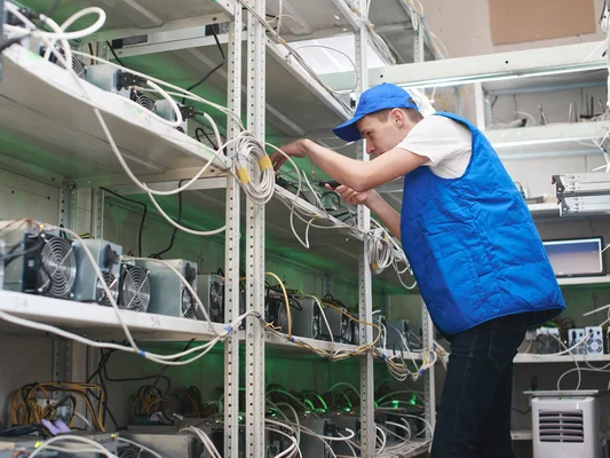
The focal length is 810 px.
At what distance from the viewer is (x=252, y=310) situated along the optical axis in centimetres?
220

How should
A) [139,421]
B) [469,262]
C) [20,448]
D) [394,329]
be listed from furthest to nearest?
1. [394,329]
2. [139,421]
3. [469,262]
4. [20,448]

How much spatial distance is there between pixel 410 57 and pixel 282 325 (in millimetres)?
2631

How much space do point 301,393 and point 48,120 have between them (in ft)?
8.10

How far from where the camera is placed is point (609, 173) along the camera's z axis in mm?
3749

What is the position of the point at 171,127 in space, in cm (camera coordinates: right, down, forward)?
(-31, -23, 186)

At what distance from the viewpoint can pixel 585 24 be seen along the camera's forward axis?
17.6 feet

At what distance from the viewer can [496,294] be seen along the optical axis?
213 centimetres

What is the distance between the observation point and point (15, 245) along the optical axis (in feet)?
4.70

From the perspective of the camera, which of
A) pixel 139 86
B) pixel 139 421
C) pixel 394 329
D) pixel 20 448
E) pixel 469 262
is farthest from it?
pixel 394 329

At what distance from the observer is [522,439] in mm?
4625

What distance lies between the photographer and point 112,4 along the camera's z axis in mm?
2251

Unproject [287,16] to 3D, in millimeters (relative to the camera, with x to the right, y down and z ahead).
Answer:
(-68, -837, 3197)

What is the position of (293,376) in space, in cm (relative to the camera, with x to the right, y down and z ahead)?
(-6, 79, 437)

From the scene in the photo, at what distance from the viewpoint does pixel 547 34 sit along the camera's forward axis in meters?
5.43

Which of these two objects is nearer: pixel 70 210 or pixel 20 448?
pixel 20 448

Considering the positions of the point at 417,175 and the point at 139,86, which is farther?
the point at 417,175

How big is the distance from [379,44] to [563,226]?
2139 millimetres

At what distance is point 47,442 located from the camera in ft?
4.91

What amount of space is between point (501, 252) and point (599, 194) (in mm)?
1854

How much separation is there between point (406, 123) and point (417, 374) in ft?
5.19

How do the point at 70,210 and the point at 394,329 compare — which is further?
the point at 394,329

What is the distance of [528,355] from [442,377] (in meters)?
0.95
